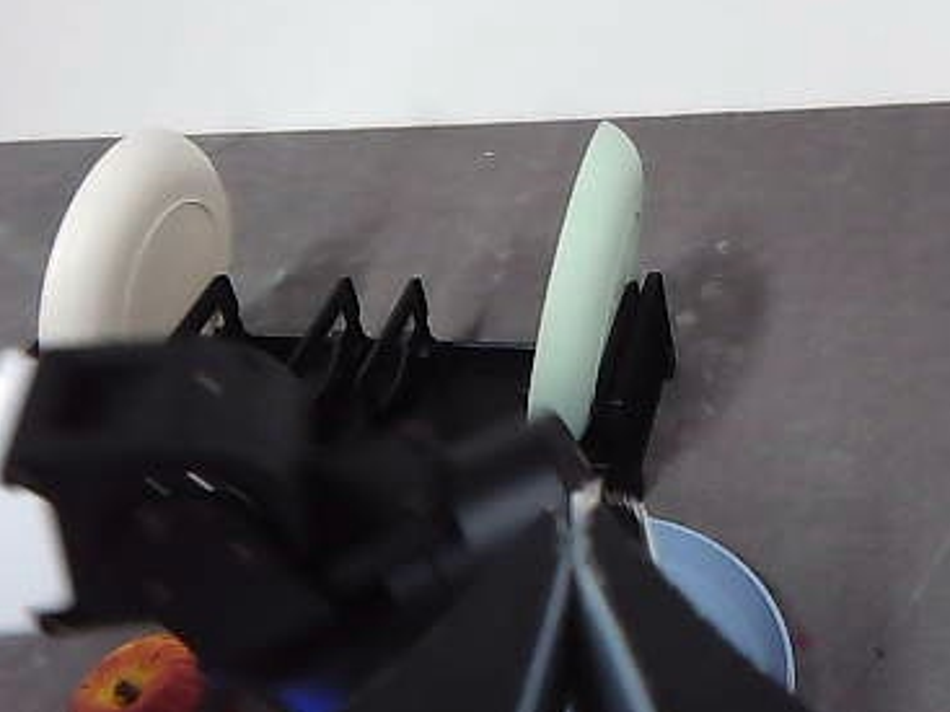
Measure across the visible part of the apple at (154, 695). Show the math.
Actual size ≈ 6.4 cm
Endpoints: (73, 695), (210, 695)
Apparent size = 210 − 73 = 137 px
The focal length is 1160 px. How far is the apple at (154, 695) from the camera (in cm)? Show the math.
Distance = focal length × actual size ÷ apparent size = 1160 × 6.4 ÷ 137 = 54.2 cm
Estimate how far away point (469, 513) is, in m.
0.316
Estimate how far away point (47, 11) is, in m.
1.040
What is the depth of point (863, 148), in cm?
90.2
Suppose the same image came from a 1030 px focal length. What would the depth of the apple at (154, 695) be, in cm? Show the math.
Distance = focal length × actual size ÷ apparent size = 1030 × 6.4 ÷ 137 = 48.1 cm
